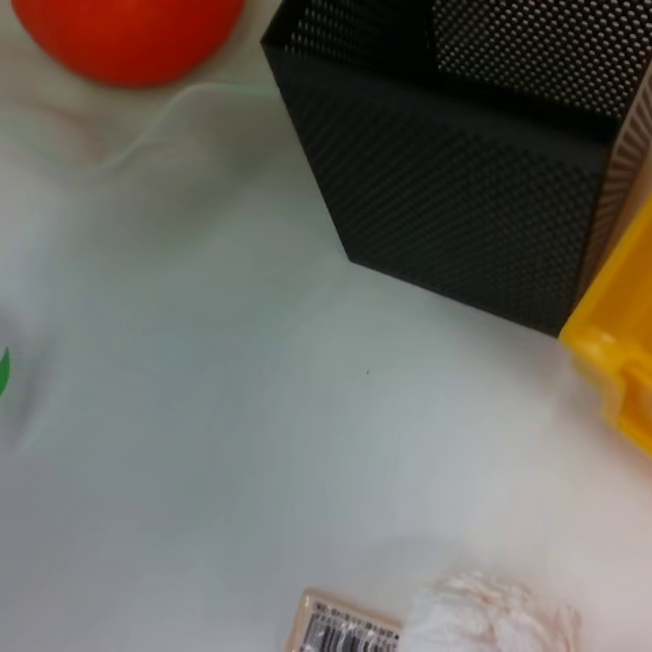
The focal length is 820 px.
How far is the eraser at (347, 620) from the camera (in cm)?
22.7
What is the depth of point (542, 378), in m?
0.239
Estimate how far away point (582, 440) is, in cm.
23.1
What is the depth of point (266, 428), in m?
0.254
